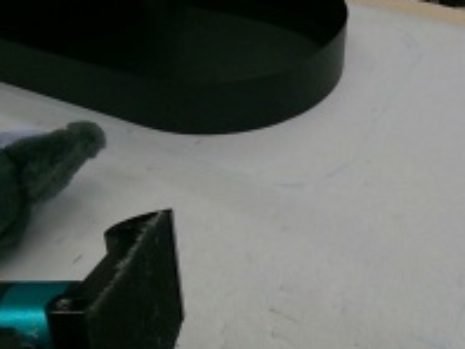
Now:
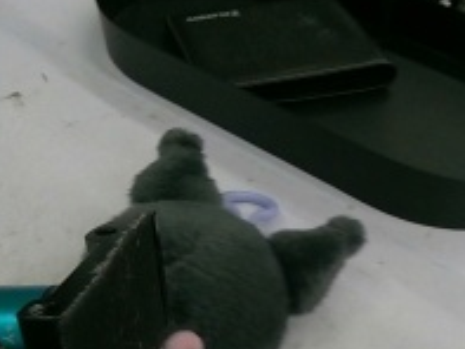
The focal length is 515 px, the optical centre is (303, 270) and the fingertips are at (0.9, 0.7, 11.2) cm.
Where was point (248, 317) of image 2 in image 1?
out of view
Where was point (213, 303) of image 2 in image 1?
out of view
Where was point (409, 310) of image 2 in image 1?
[168, 199]
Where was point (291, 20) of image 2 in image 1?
out of view
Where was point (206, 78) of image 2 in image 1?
out of view
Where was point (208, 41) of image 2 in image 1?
[7, 16]
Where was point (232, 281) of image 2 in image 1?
out of view
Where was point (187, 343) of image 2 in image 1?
out of view
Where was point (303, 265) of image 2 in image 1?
[31, 159]
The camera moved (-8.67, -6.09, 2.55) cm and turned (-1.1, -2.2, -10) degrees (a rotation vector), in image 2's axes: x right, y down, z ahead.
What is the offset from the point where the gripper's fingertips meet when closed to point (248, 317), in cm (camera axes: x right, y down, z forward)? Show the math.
Match in image 1: out of view, so can't triangulate
Depth by eye ≈ 15.0 cm
Right of the camera = (x − centre x) × depth / focal length = (248 − 303) × 15.0 / 515 = -1.6 cm
Down from the camera = (y − centre y) × depth / focal length = (317 − 270) × 15.0 / 515 = 1.4 cm
Offset = (right, down, depth) − fingertips = (-1.6, 1.4, 15.0) − (0.9, 0.7, 11.2) = (-2.5, 0.7, 3.8) cm
Would closing now pinch that exact spot? no
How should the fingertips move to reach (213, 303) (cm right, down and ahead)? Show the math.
Match in image 1: out of view, so can't triangulate
Depth by eye ≈ 14.3 cm
Right of the camera = (x − centre x) × depth / focal length = (213 − 303) × 14.3 / 515 = -2.5 cm
Down from the camera = (y − centre y) × depth / focal length = (303 − 270) × 14.3 / 515 = 0.9 cm
Offset = (right, down, depth) − fingertips = (-2.5, 0.9, 14.3) − (0.9, 0.7, 11.2) = (-3.4, 0.2, 3.1) cm
Would closing now pinch that exact spot? no
